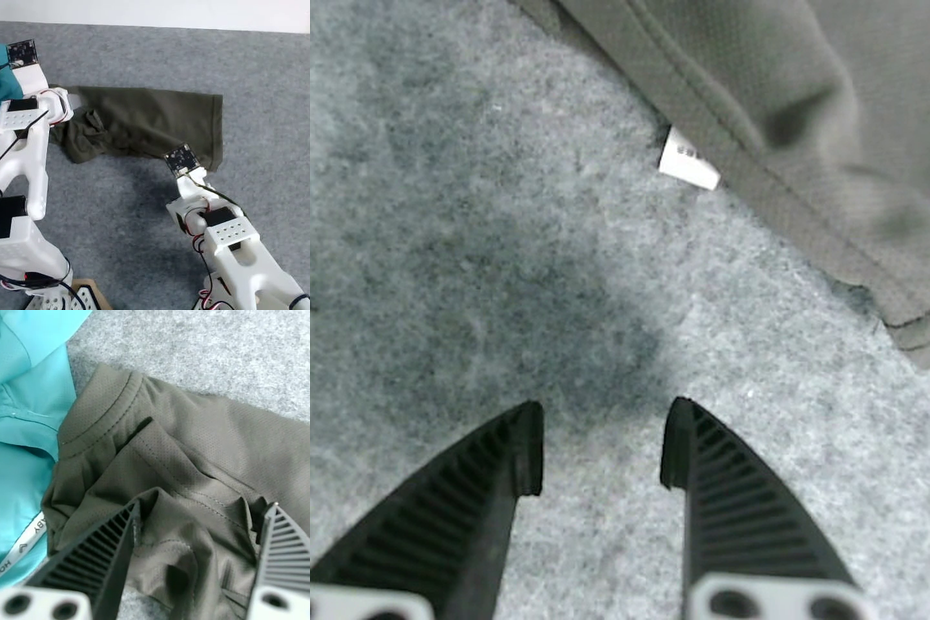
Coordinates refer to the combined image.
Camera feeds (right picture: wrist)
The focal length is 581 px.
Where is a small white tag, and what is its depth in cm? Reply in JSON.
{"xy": [688, 158], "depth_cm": 13.6}
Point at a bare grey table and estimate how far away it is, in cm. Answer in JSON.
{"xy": [387, 258], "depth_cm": 13.0}
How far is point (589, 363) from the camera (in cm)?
13.3
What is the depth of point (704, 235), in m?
0.14
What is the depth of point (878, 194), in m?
0.14
